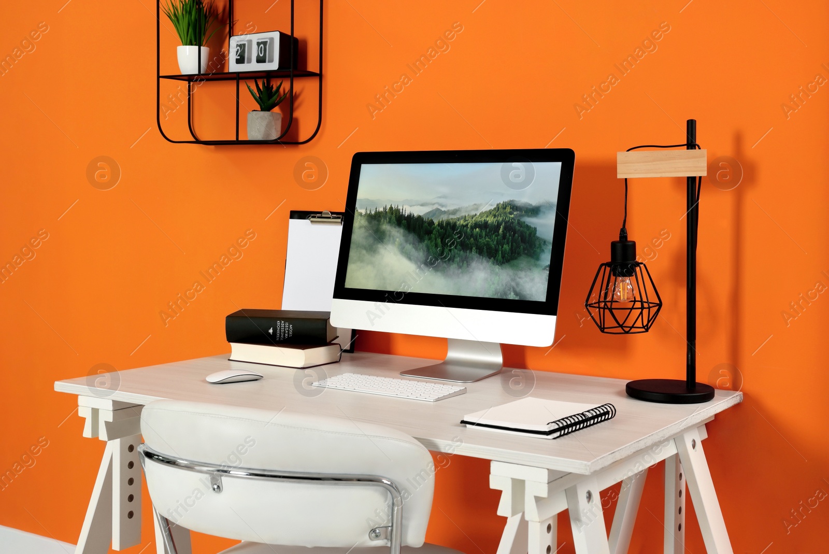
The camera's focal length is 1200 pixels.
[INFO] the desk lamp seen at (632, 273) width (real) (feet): 0.6
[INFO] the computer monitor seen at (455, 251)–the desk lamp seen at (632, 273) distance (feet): 1.2
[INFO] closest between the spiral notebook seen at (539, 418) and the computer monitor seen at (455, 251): spiral notebook
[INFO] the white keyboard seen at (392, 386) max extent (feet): 1.0
